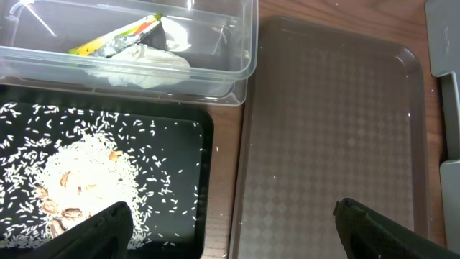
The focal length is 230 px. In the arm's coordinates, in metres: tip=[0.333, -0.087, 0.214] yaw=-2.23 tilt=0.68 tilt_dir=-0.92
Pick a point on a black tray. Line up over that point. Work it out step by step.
Black tray: pixel (187, 135)
Where the gripper would land: (196, 186)
Error right in the image ≈ -0.014 m
Error up in the image ≈ 0.067 m
Image right, in the arm's axes = (cos(yaw), sin(yaw)) = (cos(-2.23), sin(-2.23)) = (-0.612, -0.790)
Image up, in the arm's axes = (-sin(yaw), cos(yaw)) = (0.790, -0.612)
Move = error right * image right + error up * image up = -0.014 * (-0.612, -0.790) + 0.067 * (0.790, -0.612) = (0.061, -0.030) m
Target = tip + move = (0.333, -0.087) + (0.061, -0.030) = (0.394, -0.117) m
Length of the move = sqrt(0.061^2 + (-0.030)^2) = 0.068 m
Lined up to begin with (within 0.02 m)? 0.068 >= 0.02, so no
